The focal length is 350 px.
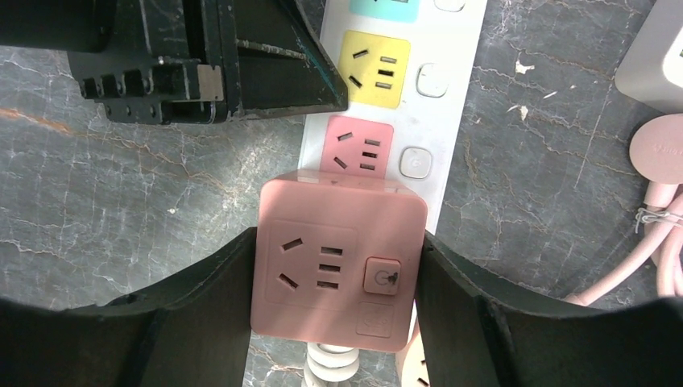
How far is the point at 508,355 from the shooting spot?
0.061 metres

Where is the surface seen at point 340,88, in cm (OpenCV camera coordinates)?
(0.0, -5.1, 16.5)

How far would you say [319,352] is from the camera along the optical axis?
19.5 centimetres

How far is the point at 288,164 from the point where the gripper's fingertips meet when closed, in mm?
78

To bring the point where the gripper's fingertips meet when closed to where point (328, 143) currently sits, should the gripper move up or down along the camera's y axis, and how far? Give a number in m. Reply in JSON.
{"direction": "up", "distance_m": 0.043}

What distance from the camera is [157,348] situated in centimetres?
6.2

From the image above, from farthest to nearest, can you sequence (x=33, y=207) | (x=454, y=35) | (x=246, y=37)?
(x=33, y=207)
(x=454, y=35)
(x=246, y=37)

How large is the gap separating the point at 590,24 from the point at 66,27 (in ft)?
0.794

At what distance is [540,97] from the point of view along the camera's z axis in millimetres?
200

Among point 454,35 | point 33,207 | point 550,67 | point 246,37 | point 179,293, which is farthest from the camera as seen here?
point 33,207

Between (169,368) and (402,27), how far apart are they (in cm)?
16.8

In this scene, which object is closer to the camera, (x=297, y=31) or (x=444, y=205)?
(x=297, y=31)

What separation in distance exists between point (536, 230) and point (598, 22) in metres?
0.122

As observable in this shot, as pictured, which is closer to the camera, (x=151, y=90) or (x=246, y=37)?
(x=151, y=90)

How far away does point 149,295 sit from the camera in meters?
0.077

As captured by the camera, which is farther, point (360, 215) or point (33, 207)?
point (33, 207)

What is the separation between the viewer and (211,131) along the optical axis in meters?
0.212

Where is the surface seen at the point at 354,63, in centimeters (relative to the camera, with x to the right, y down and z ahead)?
(0.8, -6.6, 17.4)

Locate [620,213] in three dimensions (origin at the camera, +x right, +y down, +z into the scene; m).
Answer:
(0.169, 0.011, 0.207)

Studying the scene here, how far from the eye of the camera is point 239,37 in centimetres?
11.8

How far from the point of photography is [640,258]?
18.9 centimetres

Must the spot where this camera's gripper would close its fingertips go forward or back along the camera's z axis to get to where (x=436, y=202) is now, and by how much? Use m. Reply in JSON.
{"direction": "forward", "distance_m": 0.032}

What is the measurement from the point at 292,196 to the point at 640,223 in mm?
215

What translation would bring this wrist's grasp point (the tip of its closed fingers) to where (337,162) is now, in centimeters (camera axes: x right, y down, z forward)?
(0.1, -3.3, 3.1)

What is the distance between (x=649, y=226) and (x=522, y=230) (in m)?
0.066

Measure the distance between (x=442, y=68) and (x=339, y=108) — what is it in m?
0.055

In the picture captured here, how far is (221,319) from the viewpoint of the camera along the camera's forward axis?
0.094 m
